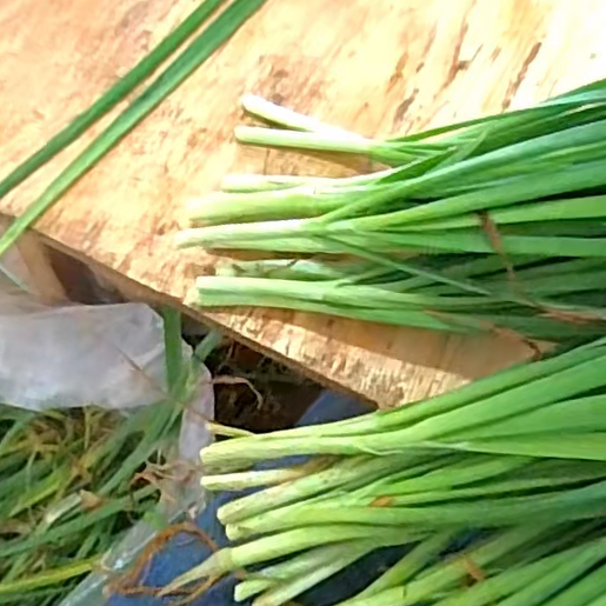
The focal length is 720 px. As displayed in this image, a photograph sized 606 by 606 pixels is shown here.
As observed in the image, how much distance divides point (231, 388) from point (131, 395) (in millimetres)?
335

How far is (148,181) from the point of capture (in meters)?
0.301

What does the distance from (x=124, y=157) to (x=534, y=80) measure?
7.01 inches

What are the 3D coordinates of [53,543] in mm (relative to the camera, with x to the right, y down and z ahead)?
(-166, 160, 456)

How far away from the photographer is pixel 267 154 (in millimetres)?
308

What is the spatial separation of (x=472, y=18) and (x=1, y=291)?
673 mm

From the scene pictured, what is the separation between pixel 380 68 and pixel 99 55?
123mm

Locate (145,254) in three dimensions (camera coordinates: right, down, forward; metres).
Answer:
(-0.064, -0.018, 0.289)

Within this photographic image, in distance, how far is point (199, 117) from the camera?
1.025ft

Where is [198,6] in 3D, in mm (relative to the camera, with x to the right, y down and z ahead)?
(-48, -131, 333)

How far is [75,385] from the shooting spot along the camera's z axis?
0.410m

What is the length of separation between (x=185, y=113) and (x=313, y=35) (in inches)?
2.66

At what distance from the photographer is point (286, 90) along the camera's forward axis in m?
0.319

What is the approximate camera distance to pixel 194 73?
0.320m

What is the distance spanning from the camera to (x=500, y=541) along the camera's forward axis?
0.796ft

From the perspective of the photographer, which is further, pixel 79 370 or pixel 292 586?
pixel 79 370

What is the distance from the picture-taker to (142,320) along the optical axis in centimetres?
41.2

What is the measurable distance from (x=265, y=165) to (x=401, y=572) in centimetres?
17.2

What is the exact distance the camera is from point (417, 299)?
25.6cm
